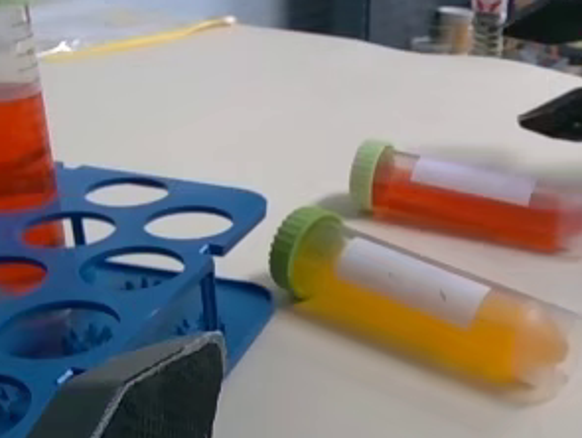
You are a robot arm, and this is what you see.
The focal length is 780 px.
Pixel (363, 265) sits 27.7 cm from the camera.
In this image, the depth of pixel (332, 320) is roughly 28.7 cm.
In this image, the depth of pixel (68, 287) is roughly 22.3 cm.
